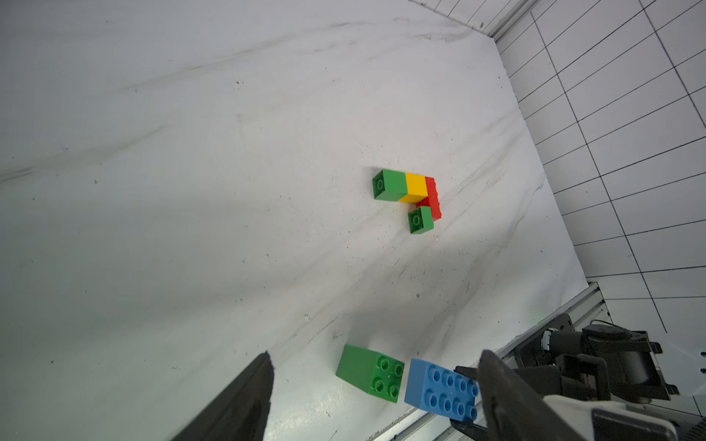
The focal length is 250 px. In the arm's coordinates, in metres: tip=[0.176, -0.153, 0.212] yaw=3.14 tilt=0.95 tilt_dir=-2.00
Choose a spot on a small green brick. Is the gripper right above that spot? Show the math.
Small green brick: pixel (420, 219)
Where the gripper would land: (271, 338)
Offset right in the picture ≈ 0.188 m
Offset up in the picture ≈ 0.146 m
Picture right, in the arm's axes = (cos(yaw), sin(yaw)) = (cos(3.14), sin(3.14)) = (-1.000, 0.002)
Picture up, in the arm's axes = (-sin(yaw), cos(yaw)) = (-0.002, -1.000)
Move = offset right × picture right + offset up × picture up = 0.188 × (-1.000, 0.002) + 0.146 × (-0.002, -1.000) = (-0.188, -0.146) m
New position = tip + move = (0.176, -0.153) + (-0.188, -0.146) = (-0.012, -0.299) m
Distance to move = √((-0.188)² + (-0.146)²) = 0.238 m
Lined up (within 0.02 m)? 0.238 ≥ 0.02, so no
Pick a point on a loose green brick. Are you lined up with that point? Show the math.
Loose green brick: pixel (370, 372)
Where the gripper would land: (271, 338)
Offset right in the picture ≈ 0.075 m
Offset up in the picture ≈ -0.025 m
Picture right, in the arm's axes = (cos(yaw), sin(yaw)) = (cos(3.14), sin(3.14)) = (-1.000, 0.002)
Picture up, in the arm's axes = (-sin(yaw), cos(yaw)) = (-0.002, -1.000)
Move = offset right × picture right + offset up × picture up = 0.075 × (-1.000, 0.002) + (-0.025) × (-0.002, -1.000) = (-0.075, 0.025) m
New position = tip + move = (0.176, -0.153) + (-0.075, 0.025) = (0.101, -0.128) m
Distance to move = √((-0.075)² + 0.025²) = 0.079 m
Lined up (within 0.02 m)? 0.079 ≥ 0.02, so no
